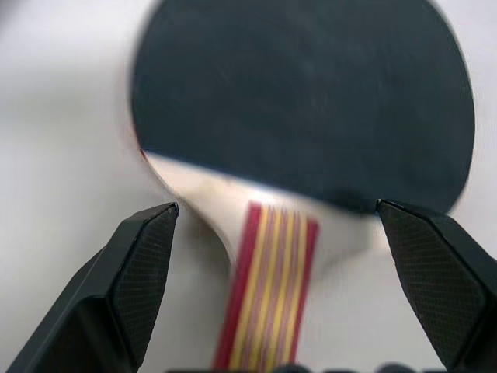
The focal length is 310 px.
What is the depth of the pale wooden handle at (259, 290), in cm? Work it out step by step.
True size ≈ 2.5 cm
Opposite edges: (233, 285), (304, 301)
Size in the image = √((304 − 233)² + (301 − 285)²) = 73 px
Depth = focal length × true size / size in the image = 310 × 2.5 / 73 = 10.6 cm
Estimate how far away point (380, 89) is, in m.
0.136
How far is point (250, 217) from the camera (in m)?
0.108
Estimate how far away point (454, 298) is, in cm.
6.6
